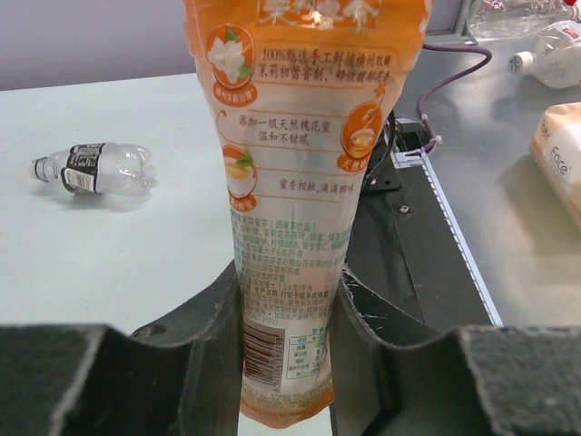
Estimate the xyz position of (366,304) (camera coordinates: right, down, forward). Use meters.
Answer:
(0.019, 0.022, 0.092)

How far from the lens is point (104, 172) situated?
1.336ft

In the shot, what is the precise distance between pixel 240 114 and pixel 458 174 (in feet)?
1.341

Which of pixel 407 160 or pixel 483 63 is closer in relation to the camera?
pixel 407 160

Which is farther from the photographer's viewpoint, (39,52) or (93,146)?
(39,52)

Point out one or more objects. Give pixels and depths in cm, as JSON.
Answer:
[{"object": "beige pack", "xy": [563, 154], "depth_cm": 36.3}]

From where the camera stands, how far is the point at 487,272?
0.344 m

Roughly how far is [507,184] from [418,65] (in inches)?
11.22

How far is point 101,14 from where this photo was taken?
611 millimetres

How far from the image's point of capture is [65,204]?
1.455 feet

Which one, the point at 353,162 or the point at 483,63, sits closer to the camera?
the point at 353,162

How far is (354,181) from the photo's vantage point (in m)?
0.090

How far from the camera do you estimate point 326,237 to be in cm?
9.6

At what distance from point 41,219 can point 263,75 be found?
46.8cm

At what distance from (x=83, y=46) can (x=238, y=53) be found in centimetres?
74.1

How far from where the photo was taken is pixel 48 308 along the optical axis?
1.157 feet

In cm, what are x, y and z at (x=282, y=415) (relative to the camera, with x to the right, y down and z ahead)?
(-0.4, 7.2, 13.0)

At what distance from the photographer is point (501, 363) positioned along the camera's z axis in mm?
32
